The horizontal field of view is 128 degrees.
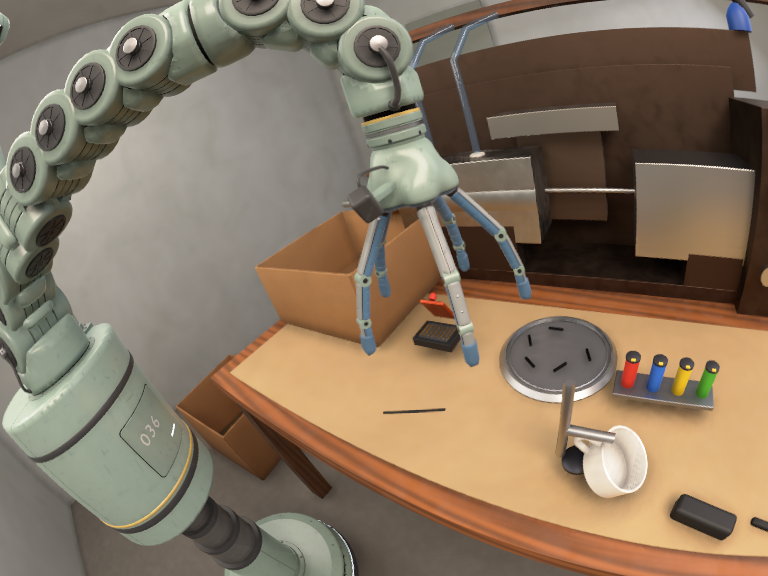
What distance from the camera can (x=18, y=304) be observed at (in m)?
0.285

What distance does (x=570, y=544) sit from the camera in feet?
1.109

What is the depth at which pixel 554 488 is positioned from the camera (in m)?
0.421

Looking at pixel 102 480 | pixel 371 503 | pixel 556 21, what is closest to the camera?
pixel 102 480

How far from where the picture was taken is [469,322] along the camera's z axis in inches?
11.89

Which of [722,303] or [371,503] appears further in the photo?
[371,503]

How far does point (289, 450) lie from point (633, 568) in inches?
43.35

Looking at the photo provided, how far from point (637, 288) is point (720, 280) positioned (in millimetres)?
234

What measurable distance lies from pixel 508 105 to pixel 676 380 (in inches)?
32.02

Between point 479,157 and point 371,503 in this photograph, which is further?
point 371,503

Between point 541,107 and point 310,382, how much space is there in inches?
37.80

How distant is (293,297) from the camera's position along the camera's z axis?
98.9 centimetres

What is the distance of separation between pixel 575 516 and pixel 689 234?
645mm

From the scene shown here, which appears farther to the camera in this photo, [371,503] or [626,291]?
[371,503]

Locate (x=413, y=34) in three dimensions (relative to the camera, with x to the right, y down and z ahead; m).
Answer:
(0.127, -1.094, 1.207)

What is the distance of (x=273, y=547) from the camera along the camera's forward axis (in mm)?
708

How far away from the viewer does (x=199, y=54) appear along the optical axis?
224 millimetres

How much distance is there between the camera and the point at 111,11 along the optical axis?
3.923 ft

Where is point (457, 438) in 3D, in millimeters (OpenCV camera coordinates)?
(131, 269, 568)

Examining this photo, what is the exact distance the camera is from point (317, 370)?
2.816ft

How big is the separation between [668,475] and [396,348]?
66.0 centimetres

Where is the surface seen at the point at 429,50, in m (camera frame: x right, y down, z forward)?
(0.350, -1.826, 2.203)

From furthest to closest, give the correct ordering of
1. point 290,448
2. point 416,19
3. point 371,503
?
point 416,19
point 371,503
point 290,448
